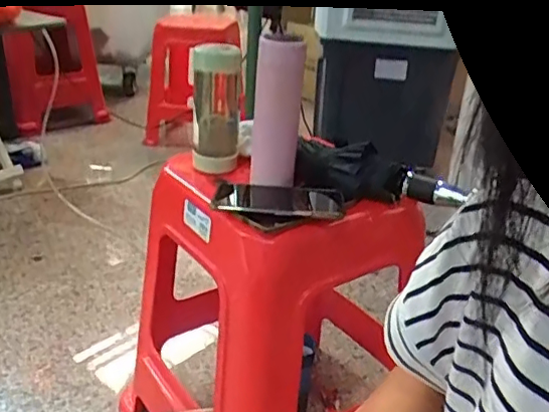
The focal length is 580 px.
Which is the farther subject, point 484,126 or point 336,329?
point 336,329

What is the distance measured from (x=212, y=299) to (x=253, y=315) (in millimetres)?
357

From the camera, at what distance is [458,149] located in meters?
1.01

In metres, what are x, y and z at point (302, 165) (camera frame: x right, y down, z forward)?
(0.037, -0.054, 0.771)

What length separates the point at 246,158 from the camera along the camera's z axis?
0.83 metres

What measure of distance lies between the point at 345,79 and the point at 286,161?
2.859 ft

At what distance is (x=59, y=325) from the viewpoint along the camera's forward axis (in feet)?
3.98

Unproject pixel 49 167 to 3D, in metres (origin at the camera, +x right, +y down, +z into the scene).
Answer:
(-0.662, -0.114, 1.721)

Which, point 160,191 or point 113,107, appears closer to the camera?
point 160,191

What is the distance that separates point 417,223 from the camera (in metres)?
0.82

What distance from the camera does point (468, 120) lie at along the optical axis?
102.1 cm

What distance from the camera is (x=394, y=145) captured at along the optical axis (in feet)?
5.44

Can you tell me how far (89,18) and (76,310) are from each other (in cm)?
103.3

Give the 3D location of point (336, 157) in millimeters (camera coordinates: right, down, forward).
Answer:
(78, -62, 741)

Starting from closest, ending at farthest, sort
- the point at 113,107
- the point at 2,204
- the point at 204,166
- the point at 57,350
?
the point at 204,166, the point at 57,350, the point at 2,204, the point at 113,107

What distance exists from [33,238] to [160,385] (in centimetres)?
68.7

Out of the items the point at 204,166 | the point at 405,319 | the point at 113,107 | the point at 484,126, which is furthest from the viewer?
the point at 113,107

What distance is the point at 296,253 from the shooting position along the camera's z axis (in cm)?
69.2

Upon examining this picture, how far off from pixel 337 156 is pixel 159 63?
1.20 meters

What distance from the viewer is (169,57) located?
184.8 centimetres

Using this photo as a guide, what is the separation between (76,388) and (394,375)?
824mm

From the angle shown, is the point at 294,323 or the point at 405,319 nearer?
the point at 405,319

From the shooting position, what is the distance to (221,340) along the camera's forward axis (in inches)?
28.95
